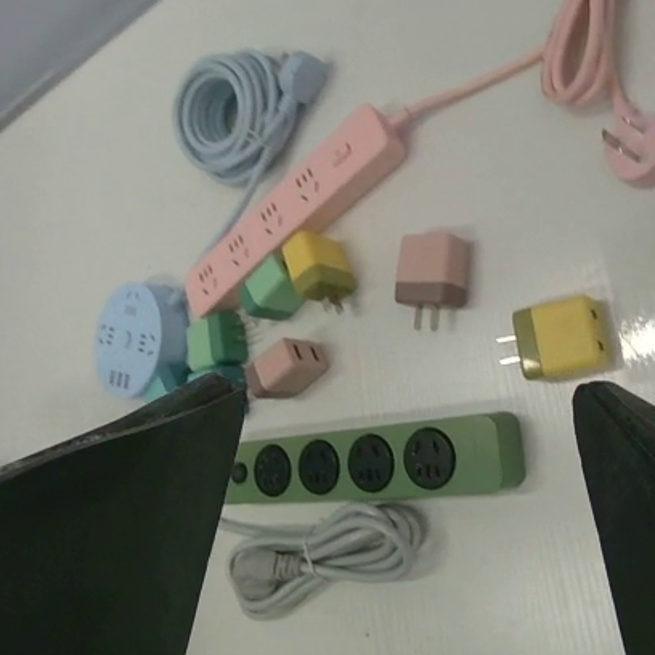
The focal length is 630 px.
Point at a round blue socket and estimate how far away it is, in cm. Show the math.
Position in the image: (143, 318)
Endpoints: (138, 396), (143, 284)
Size in the image = √((143 - 138)² + (396 - 284)²) = 112 px
Physical size ≈ 10.0 cm
Depth = focal length · physical size / size in the image = 630 · 10.0 / 112 = 56.2 cm
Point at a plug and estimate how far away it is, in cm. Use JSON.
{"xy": [642, 150], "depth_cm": 34.0}
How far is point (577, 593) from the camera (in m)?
0.35
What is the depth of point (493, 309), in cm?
40.0
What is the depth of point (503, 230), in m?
0.40
